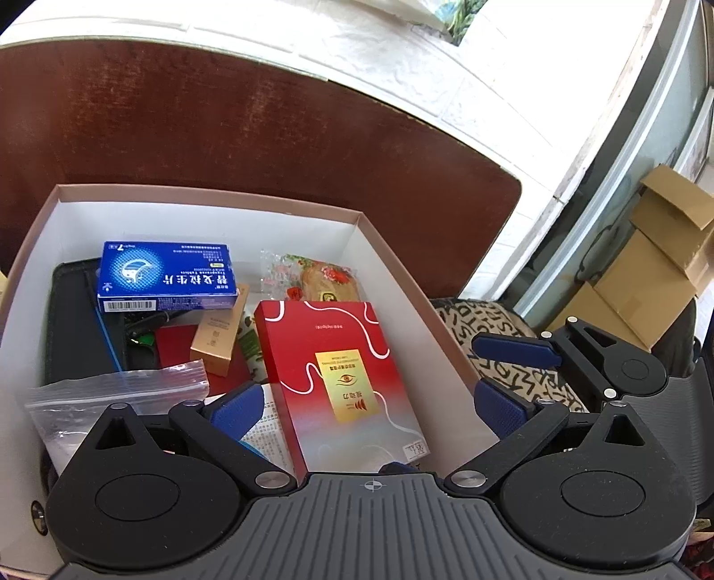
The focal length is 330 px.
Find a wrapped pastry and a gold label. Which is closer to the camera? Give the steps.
Wrapped pastry: at (324, 281), depth: about 30.0 cm
Gold label: at (344, 384), depth: about 22.7 cm
Depths: 22.7 < 30.0
Answer: gold label
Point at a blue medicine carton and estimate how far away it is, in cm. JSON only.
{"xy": [168, 277], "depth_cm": 21.2}
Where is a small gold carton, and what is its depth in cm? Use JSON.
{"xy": [219, 335], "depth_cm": 22.7}
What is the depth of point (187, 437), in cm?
7.3
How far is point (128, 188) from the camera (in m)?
0.202
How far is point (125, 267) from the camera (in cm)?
19.4
